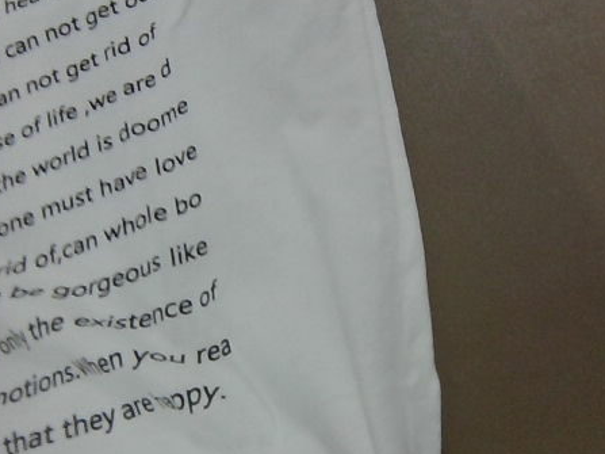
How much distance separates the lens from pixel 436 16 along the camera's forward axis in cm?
28.3

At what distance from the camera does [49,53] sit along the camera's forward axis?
318 millimetres

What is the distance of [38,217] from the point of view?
295 millimetres

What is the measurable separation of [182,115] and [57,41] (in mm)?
80

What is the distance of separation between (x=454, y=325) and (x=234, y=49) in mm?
163

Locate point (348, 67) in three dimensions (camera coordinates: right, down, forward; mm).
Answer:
(21, -73, 285)

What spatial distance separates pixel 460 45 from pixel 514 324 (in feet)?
0.413

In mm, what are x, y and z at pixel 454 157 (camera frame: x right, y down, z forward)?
(65, -30, 265)

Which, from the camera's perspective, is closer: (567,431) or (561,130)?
(567,431)

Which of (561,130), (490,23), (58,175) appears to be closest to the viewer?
(561,130)

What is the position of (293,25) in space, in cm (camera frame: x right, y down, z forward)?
(-0.4, -9.5, 29.8)

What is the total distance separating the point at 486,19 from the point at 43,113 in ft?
0.694

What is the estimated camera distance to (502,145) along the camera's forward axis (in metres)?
0.261

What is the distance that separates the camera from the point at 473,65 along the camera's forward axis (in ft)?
0.896

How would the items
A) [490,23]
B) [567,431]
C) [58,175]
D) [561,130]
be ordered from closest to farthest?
1. [567,431]
2. [561,130]
3. [490,23]
4. [58,175]

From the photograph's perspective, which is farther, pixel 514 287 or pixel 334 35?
pixel 334 35

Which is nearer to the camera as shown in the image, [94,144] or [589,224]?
[589,224]

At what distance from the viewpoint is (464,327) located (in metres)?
0.247

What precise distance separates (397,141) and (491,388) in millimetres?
108

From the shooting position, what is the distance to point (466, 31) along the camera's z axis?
0.911ft

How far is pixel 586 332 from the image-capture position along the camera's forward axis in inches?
9.21

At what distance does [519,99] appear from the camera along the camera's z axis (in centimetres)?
26.3

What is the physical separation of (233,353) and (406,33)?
0.162 meters
